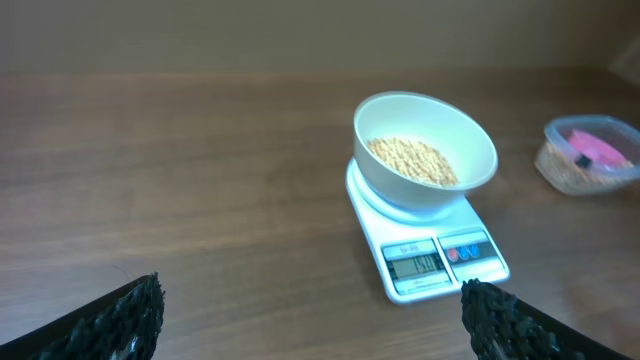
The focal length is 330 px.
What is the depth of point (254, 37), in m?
0.58
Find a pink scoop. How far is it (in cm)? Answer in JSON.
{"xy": [585, 143], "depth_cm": 47.7}
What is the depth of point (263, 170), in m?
0.45
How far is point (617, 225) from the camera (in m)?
0.47
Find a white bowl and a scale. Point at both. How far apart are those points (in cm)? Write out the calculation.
White bowl: at (407, 115), depth ≈ 44.0 cm
Scale: at (434, 249), depth ≈ 37.0 cm
Gap across the image ≈ 16.8 cm
Depth gap = 44.0 − 37.0 = 7.0 cm
Distance = √(gap across the image² + depth gap²) = √(16.8² + 7.0²) = 18.2 cm
